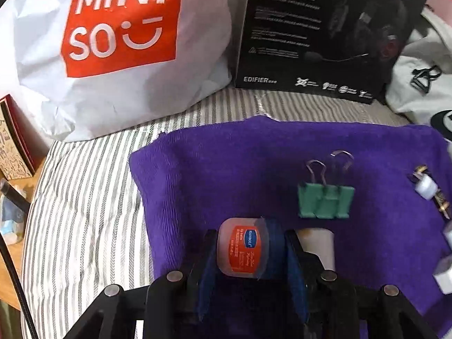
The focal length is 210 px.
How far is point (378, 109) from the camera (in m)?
0.278
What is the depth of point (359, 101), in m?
0.271
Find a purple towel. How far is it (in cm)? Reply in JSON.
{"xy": [198, 177], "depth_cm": 14.7}
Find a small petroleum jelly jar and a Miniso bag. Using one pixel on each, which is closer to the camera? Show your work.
Small petroleum jelly jar: at (243, 240), depth ≈ 10.8 cm
Miniso bag: at (123, 30), depth ≈ 8.7 cm
Comparison: 8.7 < 10.8
Answer: Miniso bag
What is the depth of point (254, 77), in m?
0.229
